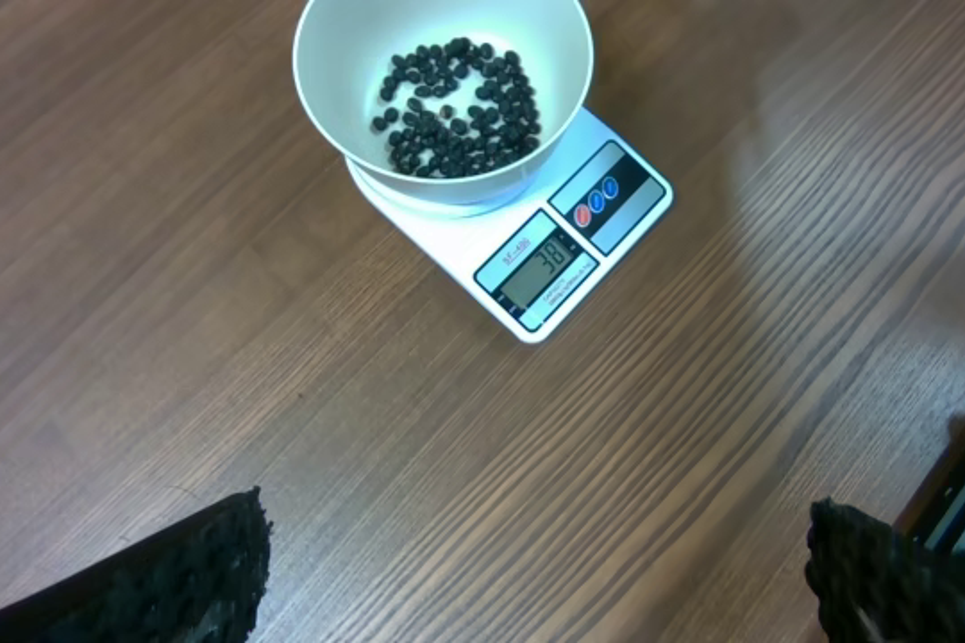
[request] Next target the white bowl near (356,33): what gripper-frame move gets the fingertips there? Answer in meters.
[reply] 0.121m to the left, 0.077m up and 0.328m forward.
[request] gripper has to go right for the white scale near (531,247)?
[reply] No.
[request] In the approach direction, what's the distance between the fingertips and the white scale? Answer in meters.
[reply] 0.294m.
